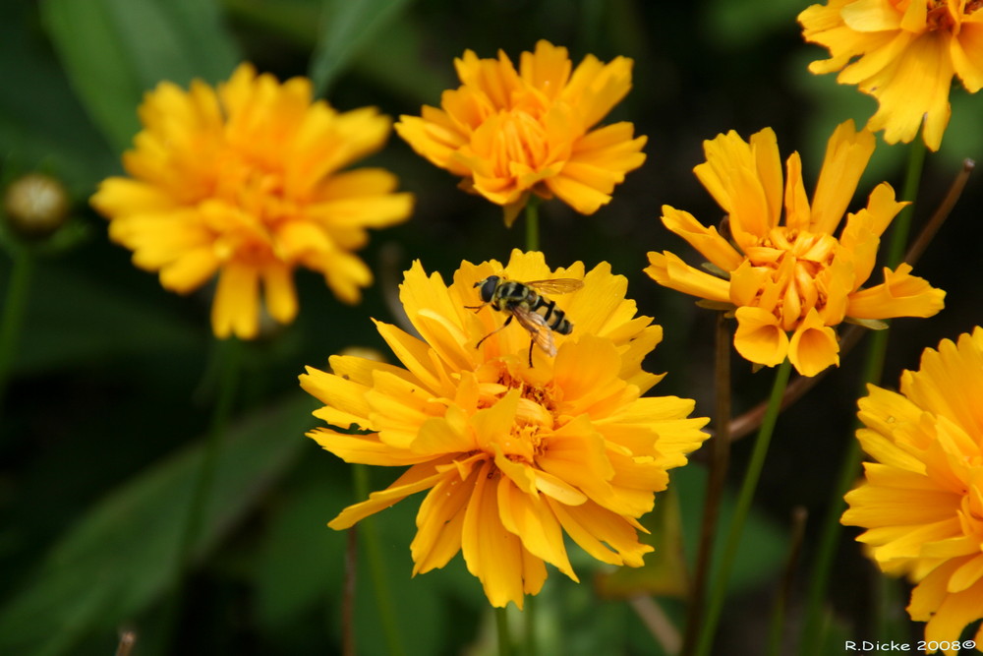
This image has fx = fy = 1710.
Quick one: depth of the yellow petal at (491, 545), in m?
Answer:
0.20 metres.
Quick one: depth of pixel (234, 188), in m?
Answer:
0.30 metres.
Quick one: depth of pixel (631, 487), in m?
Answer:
0.20 metres.
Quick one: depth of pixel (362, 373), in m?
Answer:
0.21 metres.
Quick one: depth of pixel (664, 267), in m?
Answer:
0.20 metres.
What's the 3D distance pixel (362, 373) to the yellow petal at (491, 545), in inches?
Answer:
1 inch.
